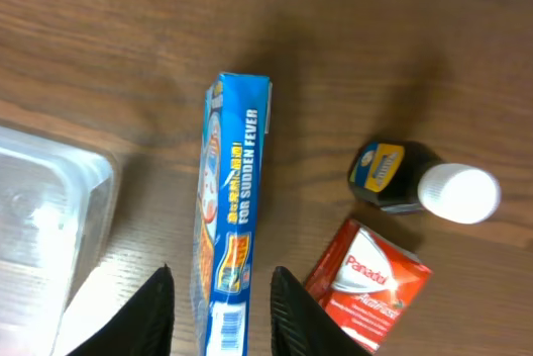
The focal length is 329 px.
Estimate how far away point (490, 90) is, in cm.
27.1
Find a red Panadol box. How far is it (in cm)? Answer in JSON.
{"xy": [369, 285], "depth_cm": 25.2}
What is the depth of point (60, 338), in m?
0.291
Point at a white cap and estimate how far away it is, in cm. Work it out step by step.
Position in the image: (461, 193)
Endpoints: (459, 164), (459, 223)
Span in pixels = 223 − 164 = 59 px
Actual span ≈ 3.1 cm
Depth = focal length × actual span / span in pixels = 329 × 3.1 / 59 = 17.3 cm
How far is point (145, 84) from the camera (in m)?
0.263
